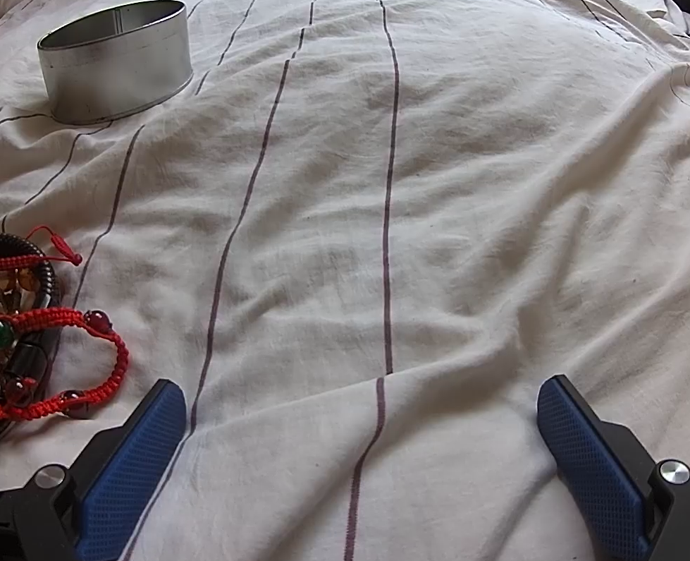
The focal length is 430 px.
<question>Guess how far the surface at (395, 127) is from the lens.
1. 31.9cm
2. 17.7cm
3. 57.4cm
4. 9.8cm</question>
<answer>2. 17.7cm</answer>
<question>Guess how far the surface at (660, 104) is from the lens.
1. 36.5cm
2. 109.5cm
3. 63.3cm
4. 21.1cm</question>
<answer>4. 21.1cm</answer>
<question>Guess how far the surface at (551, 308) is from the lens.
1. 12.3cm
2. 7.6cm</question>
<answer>1. 12.3cm</answer>
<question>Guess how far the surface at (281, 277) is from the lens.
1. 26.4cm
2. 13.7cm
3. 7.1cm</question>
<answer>2. 13.7cm</answer>
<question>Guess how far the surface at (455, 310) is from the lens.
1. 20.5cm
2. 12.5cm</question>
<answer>2. 12.5cm</answer>
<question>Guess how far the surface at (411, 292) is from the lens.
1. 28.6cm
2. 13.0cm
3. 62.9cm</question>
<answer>2. 13.0cm</answer>
